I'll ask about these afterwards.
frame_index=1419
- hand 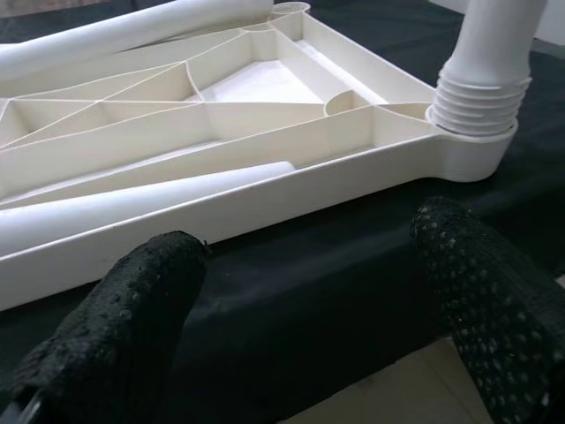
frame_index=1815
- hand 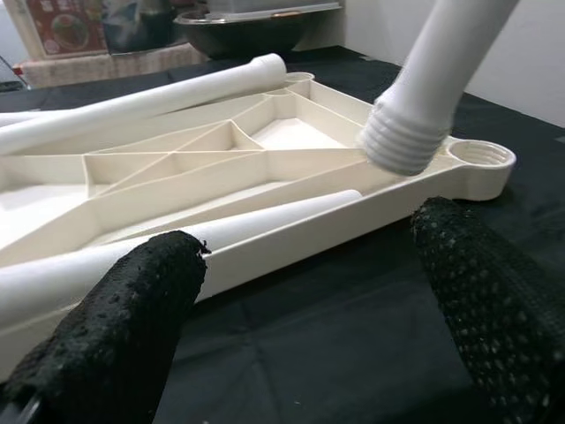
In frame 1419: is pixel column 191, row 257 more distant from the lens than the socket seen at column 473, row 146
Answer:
no
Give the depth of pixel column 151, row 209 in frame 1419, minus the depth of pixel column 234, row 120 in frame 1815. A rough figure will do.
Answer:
-189 mm
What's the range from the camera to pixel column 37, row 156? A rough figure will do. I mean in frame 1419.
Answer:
238 mm
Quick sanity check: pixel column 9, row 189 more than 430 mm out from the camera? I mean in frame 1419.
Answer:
no
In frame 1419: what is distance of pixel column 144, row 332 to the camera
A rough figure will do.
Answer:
64 mm
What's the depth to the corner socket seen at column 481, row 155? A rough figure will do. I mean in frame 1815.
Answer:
295 mm
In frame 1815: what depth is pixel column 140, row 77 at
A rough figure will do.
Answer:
702 mm
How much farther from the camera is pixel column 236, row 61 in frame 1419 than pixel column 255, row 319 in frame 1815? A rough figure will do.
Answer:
166 mm
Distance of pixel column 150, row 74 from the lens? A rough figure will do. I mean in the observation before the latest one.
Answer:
321 mm
